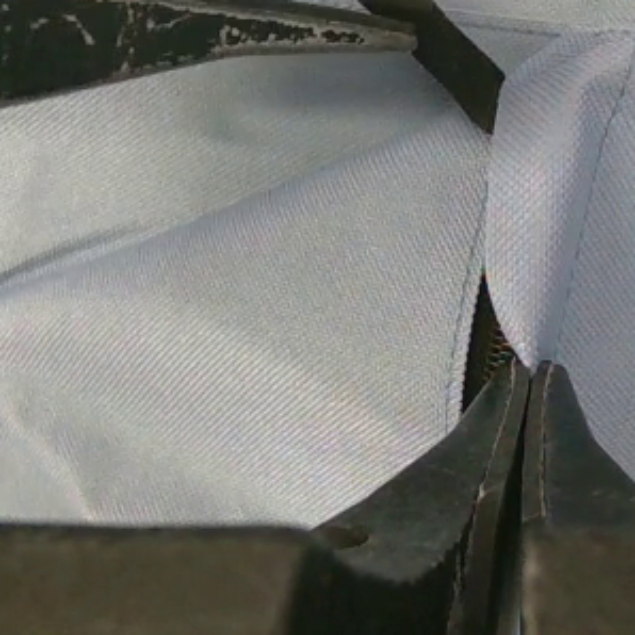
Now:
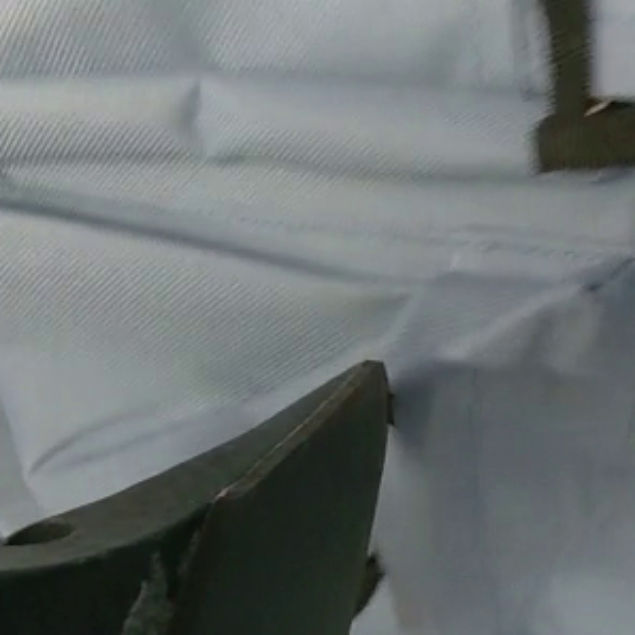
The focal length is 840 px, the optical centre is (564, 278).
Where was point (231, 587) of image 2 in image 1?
on the gripper
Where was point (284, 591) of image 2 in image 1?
on the gripper
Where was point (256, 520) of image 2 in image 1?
on the gripper
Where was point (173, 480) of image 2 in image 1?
on the gripper
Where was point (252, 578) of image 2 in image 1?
on the gripper
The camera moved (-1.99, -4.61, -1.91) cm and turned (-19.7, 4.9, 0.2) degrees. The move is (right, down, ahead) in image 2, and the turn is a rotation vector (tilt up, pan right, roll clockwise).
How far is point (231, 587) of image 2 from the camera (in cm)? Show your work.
Same point in image 1: it moves with the camera, so can't triangulate
Estimated depth ~ 8.0 cm
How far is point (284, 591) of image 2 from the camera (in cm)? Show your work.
Same point in image 1: it moves with the camera, so can't triangulate
Estimated depth ~ 9.5 cm
